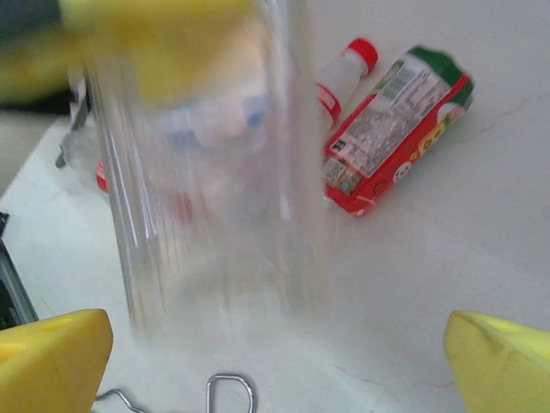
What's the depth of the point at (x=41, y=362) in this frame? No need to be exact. Roughly 7 cm.
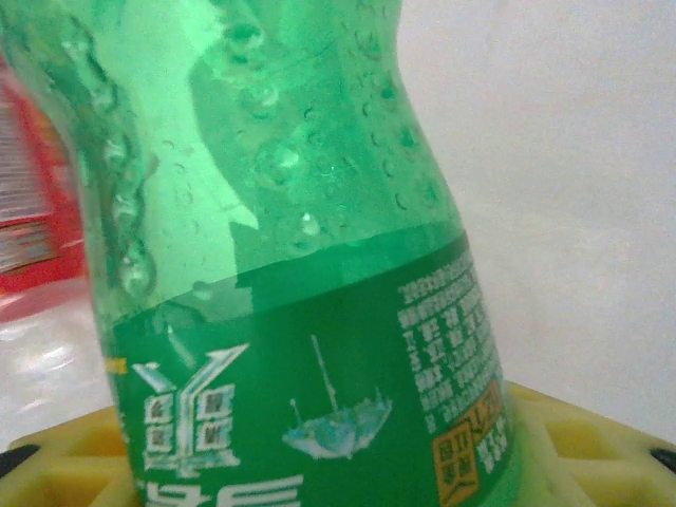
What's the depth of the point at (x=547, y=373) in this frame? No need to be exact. Roughly 16 cm.
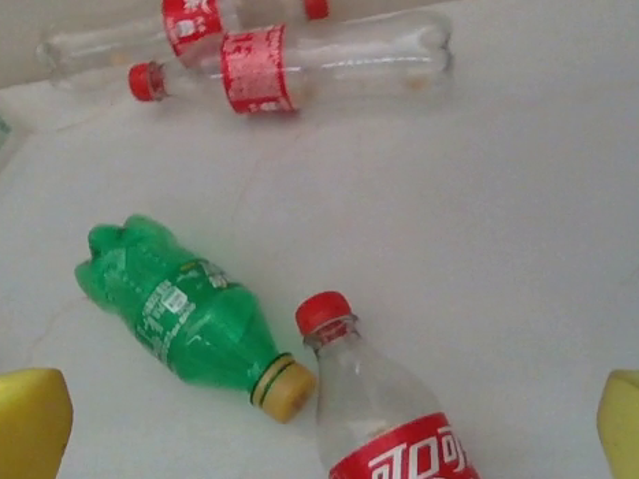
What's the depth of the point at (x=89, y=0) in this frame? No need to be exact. Roughly 45 cm.
